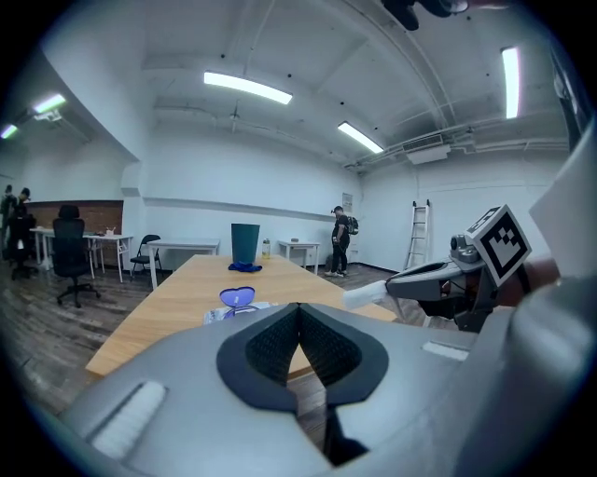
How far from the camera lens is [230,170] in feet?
8.39

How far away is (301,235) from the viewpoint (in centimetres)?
348.5

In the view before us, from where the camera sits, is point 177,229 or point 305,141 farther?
point 305,141

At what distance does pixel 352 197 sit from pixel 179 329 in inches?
179.67

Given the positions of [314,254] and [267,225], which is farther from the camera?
[314,254]

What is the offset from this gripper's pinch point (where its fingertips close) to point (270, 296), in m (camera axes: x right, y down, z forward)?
(-0.110, 0.191, 0.402)

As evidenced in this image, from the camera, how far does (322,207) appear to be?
3631 millimetres

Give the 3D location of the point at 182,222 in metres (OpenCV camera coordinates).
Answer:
(-2.237, -0.229, 2.284)

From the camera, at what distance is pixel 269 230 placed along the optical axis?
10.212 ft

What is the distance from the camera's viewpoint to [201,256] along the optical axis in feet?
3.40

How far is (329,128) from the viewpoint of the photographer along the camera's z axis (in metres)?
2.64

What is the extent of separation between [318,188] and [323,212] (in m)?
0.65

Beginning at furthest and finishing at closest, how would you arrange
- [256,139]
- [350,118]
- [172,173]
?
[256,139], [350,118], [172,173]

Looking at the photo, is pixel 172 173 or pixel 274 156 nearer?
pixel 172 173

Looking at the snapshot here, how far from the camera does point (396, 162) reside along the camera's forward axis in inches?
127.34

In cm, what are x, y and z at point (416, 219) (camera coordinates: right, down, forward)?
(288.6, -35.4, 279.3)

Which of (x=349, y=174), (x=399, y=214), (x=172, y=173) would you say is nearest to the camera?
(x=172, y=173)

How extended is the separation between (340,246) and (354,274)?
84.7 centimetres

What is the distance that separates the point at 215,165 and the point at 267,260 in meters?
2.45

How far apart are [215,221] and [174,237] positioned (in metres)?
0.87

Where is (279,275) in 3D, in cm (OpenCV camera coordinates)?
(-10.3, 23.9, 78.6)

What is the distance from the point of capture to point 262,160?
2.83m

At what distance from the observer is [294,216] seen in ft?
11.05

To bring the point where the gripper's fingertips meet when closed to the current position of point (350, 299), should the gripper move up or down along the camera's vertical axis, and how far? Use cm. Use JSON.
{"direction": "down", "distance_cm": 5.0}

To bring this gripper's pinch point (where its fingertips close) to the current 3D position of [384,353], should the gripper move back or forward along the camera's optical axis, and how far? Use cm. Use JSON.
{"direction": "back", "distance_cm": 6.7}

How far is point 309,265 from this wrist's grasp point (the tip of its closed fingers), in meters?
3.56

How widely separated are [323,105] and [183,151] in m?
2.80
